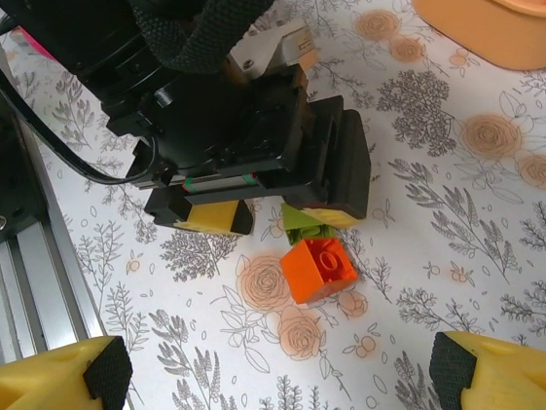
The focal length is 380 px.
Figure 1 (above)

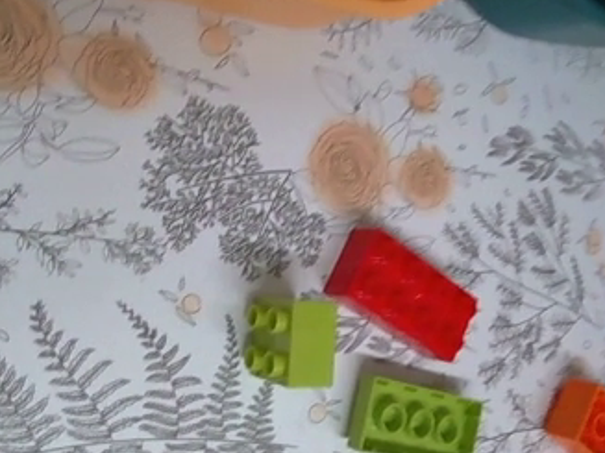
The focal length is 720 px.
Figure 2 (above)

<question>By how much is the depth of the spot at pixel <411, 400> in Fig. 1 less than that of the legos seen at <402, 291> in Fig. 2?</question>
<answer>8.6 centimeters</answer>
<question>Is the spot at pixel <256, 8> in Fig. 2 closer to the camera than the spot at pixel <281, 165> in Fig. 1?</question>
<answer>no</answer>
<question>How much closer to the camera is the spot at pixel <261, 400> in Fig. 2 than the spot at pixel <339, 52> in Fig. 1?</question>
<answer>5.1 centimeters</answer>
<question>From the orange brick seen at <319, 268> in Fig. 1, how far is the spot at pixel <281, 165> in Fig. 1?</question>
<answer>10.0 centimeters</answer>
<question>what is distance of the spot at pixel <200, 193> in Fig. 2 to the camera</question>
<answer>27.5 centimeters</answer>
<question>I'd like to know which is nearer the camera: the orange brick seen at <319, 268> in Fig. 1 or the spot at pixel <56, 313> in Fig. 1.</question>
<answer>the orange brick seen at <319, 268> in Fig. 1</answer>
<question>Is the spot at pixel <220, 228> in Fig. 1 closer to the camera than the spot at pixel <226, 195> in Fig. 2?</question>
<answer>yes</answer>
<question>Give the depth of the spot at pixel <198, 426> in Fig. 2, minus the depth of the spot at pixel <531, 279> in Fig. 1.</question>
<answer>4.2 centimeters</answer>
